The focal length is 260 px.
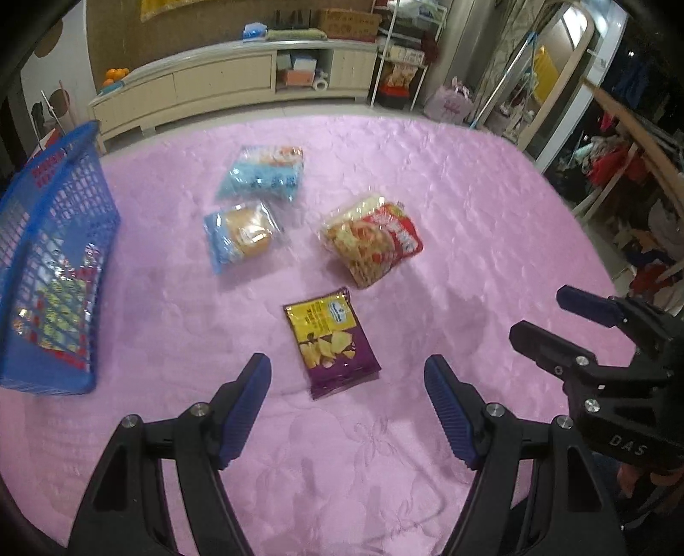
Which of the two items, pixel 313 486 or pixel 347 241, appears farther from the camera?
pixel 347 241

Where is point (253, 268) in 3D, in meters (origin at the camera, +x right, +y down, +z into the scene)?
(-0.077, -0.015, 0.210)

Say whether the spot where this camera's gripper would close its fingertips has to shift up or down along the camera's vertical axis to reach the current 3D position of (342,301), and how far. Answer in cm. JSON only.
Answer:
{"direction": "up", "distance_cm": 2.3}

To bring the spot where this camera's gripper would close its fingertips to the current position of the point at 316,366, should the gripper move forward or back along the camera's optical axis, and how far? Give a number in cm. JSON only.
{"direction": "forward", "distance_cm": 4.3}

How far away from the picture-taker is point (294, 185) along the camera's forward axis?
22.1 centimetres

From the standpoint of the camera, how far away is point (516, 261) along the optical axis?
0.266 metres

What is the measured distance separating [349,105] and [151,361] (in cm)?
155.2

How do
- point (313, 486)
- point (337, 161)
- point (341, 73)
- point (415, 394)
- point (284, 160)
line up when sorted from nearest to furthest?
point (313, 486)
point (415, 394)
point (284, 160)
point (337, 161)
point (341, 73)

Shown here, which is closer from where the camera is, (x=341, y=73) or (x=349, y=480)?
(x=349, y=480)

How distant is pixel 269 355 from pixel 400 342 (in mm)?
99

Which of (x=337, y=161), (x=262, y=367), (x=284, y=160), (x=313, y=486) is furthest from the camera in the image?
(x=337, y=161)

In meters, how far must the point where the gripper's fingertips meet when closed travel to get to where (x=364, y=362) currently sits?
0.054

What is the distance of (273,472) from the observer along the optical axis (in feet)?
0.457

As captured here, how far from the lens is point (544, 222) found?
0.326m

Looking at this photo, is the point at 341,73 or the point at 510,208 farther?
the point at 341,73

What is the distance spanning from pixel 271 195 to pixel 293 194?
2.0cm

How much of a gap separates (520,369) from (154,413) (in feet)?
1.027

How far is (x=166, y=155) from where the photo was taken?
0.269m

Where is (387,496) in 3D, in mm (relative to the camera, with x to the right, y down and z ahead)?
(29, 148, 140)

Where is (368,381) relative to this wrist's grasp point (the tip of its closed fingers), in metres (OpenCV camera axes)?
(0.016, 0.033, 0.050)

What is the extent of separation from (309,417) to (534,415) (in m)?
0.207

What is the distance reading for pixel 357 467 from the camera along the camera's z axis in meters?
0.149

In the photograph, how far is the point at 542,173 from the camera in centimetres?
120.1

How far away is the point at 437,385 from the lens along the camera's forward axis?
0.094 meters

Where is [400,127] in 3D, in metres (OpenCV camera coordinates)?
(0.090, -0.263, 0.371)

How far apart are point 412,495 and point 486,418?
0.133m

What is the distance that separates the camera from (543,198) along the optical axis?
14.44 inches
